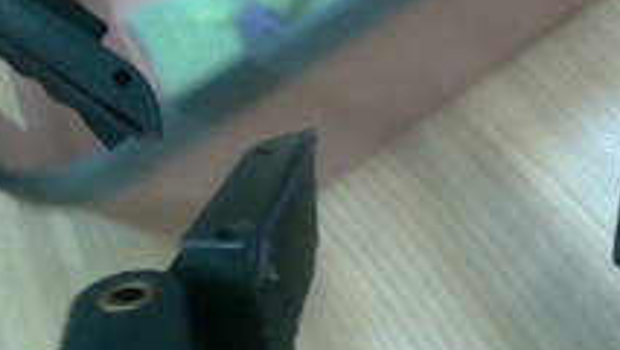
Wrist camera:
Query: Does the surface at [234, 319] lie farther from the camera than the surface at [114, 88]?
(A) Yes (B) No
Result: B
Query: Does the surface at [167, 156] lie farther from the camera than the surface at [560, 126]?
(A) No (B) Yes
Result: A
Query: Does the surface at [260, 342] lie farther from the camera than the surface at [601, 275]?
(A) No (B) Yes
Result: A
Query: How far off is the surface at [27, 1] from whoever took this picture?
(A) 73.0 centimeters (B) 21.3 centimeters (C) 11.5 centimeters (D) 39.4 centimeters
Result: C
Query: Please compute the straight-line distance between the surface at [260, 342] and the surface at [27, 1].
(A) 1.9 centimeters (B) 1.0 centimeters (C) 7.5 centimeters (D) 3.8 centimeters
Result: C
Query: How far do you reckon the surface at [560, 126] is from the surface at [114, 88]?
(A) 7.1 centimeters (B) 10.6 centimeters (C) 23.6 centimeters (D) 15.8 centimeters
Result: D
